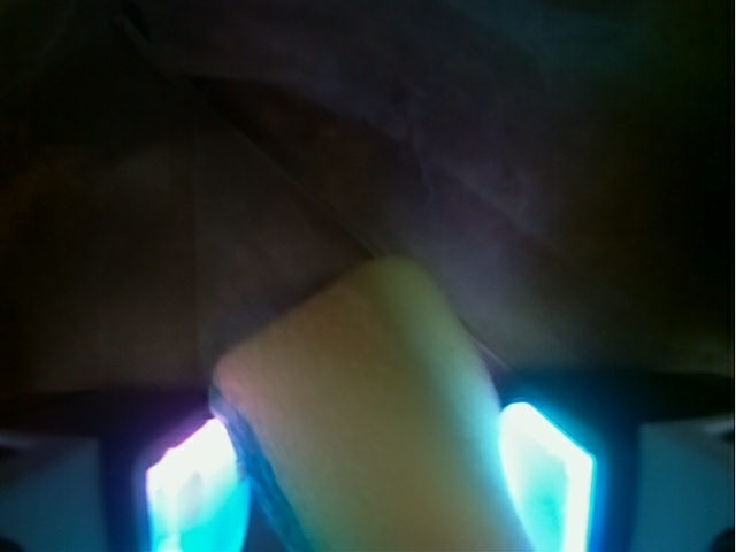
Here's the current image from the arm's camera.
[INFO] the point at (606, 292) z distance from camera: 2.8 inches
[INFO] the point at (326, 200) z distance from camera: 3.0 inches
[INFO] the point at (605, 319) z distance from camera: 2.8 inches
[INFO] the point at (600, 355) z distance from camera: 2.8 inches
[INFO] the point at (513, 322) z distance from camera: 2.9 inches
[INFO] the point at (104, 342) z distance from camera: 2.7 inches
